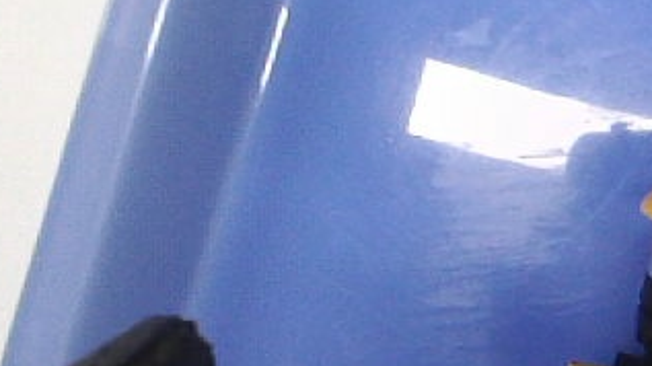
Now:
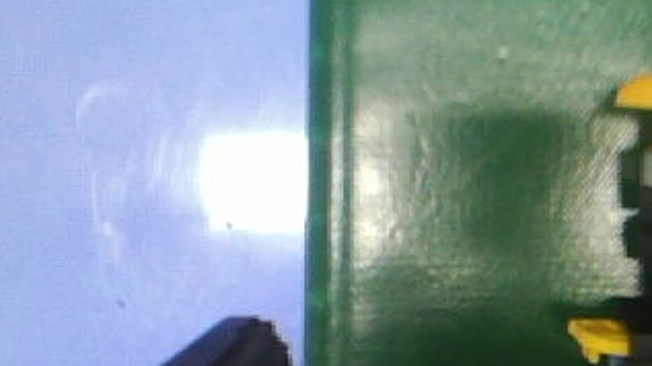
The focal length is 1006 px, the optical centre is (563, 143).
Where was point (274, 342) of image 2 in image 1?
on the gripper
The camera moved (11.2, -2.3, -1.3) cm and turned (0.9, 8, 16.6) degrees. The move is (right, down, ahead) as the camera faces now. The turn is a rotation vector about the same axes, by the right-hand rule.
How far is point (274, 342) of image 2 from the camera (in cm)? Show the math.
Same point in image 1: it moves with the camera, so can't triangulate
Depth: about 11.3 cm
